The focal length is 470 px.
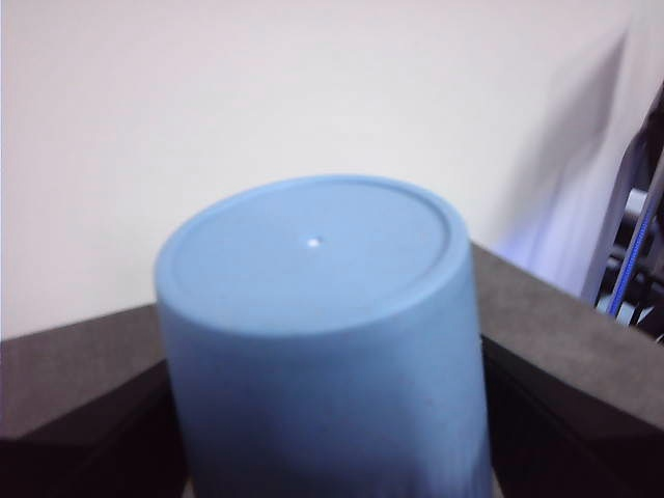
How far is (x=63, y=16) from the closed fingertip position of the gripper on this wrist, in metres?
0.497

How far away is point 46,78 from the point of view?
476 millimetres

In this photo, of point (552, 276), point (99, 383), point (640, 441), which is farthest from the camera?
point (552, 276)

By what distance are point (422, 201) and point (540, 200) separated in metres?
0.990

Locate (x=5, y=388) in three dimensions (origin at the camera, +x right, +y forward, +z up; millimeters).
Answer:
(-362, 511, -151)

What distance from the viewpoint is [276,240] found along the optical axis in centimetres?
8.8

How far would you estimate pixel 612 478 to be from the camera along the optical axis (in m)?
0.071

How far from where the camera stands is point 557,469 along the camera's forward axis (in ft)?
0.281

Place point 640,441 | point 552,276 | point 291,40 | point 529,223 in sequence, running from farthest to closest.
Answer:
point 552,276
point 529,223
point 291,40
point 640,441

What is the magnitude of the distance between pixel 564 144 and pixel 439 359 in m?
1.008

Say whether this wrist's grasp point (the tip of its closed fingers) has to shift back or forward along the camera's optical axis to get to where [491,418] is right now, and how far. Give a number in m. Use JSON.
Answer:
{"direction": "back", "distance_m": 0.024}

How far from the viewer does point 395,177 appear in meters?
0.763

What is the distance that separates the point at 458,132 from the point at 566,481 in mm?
761

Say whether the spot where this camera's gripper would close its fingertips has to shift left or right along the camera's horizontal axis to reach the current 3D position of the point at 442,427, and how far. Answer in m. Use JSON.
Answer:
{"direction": "right", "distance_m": 0.018}

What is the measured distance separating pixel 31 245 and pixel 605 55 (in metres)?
1.003

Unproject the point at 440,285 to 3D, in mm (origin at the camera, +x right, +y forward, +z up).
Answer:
(17, 78, -6)

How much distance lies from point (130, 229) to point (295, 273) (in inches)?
22.10

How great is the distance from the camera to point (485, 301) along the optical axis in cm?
71.9

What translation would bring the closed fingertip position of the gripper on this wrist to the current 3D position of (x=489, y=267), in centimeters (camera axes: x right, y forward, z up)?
(26.0, 68.7, -0.4)

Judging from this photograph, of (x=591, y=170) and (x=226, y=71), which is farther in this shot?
(x=591, y=170)

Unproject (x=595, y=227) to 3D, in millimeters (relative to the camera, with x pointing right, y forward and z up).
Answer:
(622, 1154, 54)

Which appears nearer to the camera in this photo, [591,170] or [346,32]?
[346,32]

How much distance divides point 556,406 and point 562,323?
65.6cm

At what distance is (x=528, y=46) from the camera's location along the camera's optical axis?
0.791m

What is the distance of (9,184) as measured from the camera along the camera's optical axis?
1.633ft

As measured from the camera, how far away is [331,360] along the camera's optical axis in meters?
0.070

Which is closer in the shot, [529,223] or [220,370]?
[220,370]
